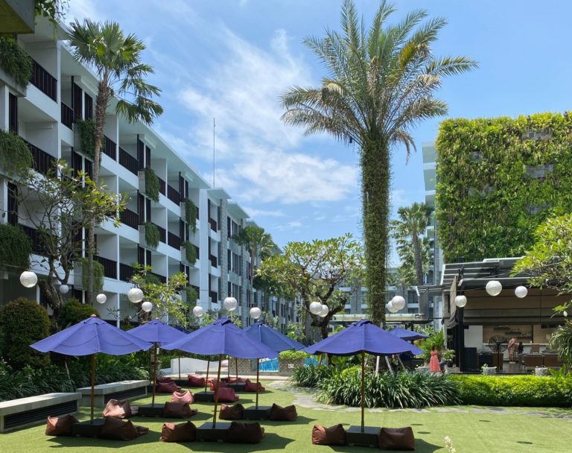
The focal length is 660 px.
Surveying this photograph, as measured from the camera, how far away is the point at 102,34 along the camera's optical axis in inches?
934

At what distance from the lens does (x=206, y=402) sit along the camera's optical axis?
1819cm

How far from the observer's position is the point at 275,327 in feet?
243

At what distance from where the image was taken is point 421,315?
3662 centimetres

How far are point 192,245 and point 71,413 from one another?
102 ft

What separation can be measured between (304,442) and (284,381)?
15035mm

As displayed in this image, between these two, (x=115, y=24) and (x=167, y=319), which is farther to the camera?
(x=167, y=319)

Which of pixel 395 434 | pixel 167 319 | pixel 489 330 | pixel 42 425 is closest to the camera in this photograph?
pixel 395 434

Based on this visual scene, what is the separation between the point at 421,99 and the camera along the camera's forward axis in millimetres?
19422

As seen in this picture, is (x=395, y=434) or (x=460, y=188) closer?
(x=395, y=434)

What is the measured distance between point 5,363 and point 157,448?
6.48m

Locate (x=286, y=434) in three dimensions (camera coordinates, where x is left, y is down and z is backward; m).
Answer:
(-0.01, 4.00, -12.62)

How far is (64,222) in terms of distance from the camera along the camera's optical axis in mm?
20344

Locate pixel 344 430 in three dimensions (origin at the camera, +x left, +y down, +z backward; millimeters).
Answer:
(-1023, 3564, -11461)

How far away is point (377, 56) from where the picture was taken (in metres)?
19.2

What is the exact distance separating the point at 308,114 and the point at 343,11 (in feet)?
10.8

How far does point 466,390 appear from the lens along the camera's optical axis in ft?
56.2

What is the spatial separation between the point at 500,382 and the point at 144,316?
16.2 meters

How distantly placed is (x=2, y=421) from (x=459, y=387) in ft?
36.2

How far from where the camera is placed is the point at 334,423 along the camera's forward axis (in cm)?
1402

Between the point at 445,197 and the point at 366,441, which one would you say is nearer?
the point at 366,441

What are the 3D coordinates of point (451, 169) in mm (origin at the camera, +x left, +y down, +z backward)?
(-8949, -3077, -35375)

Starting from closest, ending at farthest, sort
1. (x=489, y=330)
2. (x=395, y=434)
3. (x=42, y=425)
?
(x=395, y=434)
(x=42, y=425)
(x=489, y=330)
